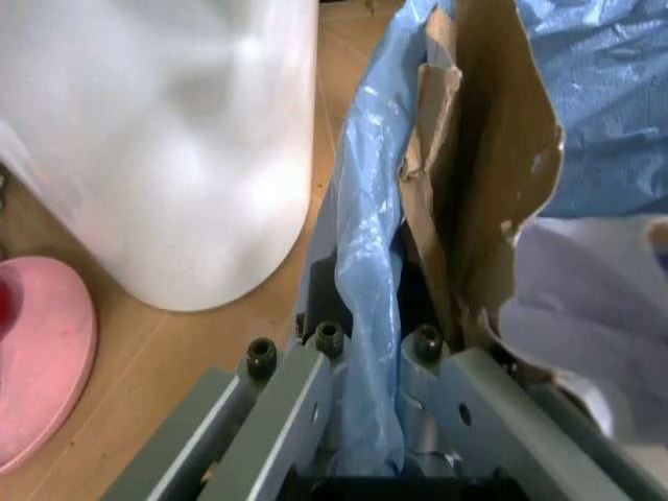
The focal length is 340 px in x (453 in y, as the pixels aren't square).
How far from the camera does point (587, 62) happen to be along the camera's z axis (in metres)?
0.145

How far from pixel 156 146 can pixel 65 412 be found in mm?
313

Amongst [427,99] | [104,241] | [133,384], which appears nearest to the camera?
[427,99]

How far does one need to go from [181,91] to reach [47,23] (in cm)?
7.4

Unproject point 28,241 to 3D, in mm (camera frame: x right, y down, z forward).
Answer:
(-449, -11, 494)

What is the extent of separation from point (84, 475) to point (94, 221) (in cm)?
23.6

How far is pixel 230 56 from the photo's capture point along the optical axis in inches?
9.59

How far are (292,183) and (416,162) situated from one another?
1.051 feet

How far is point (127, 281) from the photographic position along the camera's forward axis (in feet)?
1.369

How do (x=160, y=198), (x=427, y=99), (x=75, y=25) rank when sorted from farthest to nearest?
(x=160, y=198), (x=75, y=25), (x=427, y=99)

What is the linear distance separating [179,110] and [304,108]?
14.7 cm

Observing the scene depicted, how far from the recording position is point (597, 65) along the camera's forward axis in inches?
5.73

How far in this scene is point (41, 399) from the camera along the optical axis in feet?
1.327

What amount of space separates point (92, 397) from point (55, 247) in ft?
0.628

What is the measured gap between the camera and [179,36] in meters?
0.214

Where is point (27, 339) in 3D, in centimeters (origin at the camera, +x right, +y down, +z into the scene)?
(-39.3, 8.6, 43.2)

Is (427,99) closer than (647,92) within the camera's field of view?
Yes

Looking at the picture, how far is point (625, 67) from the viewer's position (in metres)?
0.145

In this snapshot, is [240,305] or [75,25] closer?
[75,25]

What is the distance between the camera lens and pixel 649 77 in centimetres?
14.5

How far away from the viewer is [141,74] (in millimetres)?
220

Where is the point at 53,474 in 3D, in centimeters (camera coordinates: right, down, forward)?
(-32.3, 19.6, 38.8)
